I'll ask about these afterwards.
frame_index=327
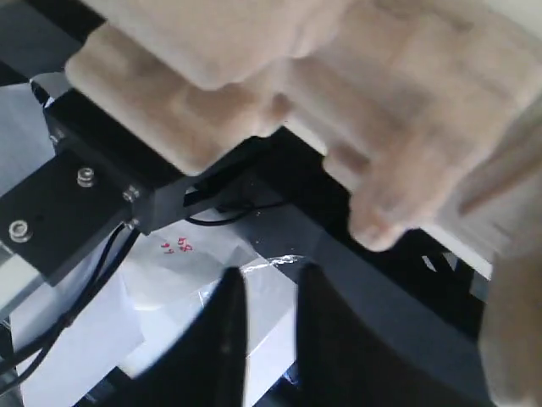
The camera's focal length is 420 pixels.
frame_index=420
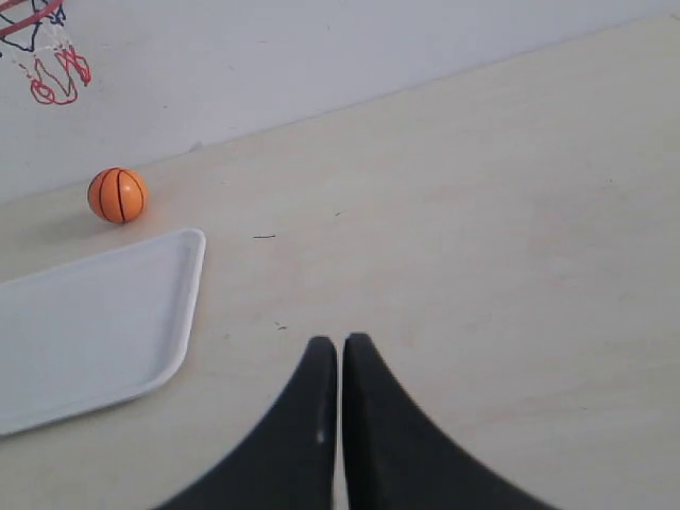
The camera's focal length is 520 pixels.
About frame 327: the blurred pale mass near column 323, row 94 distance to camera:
4.5 inches.
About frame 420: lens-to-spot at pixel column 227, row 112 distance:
26.1 inches.
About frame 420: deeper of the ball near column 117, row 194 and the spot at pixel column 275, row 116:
The spot at pixel column 275, row 116.
